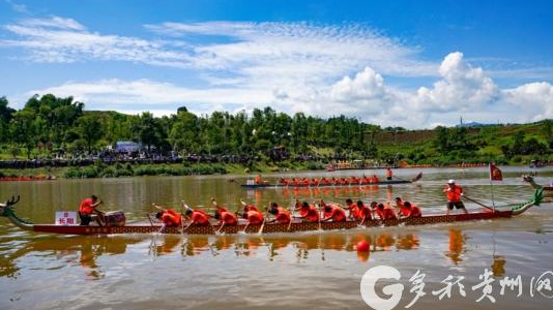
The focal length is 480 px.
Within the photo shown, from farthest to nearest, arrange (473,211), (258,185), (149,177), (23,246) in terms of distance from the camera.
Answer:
(149,177) → (258,185) → (473,211) → (23,246)

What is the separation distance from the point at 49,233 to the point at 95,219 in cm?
217

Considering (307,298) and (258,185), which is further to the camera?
(258,185)

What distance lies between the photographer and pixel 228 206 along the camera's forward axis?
32.2 m

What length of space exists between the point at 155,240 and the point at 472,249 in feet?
38.0

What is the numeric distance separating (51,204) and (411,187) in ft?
100

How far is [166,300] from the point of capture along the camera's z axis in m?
11.0

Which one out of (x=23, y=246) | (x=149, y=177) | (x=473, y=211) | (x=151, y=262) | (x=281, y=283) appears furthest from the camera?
(x=149, y=177)

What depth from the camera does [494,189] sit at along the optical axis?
39203mm

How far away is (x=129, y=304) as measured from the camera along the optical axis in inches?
424

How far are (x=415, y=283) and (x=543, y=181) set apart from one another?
41.0 m

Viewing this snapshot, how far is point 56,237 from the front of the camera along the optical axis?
2019 centimetres

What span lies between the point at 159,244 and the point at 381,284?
9.45m

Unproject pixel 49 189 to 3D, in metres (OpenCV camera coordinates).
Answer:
(-24.94, 3.82, 52.63)

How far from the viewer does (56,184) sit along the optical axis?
62.2 metres

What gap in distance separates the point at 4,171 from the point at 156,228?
69.1 m

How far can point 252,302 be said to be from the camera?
10.6 meters

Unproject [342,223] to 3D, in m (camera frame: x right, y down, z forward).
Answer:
(2.70, 2.83, 19.58)

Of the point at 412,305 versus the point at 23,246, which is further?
the point at 23,246

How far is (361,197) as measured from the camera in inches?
1432

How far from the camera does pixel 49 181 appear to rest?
70731 millimetres

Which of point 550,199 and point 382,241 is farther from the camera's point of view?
point 550,199
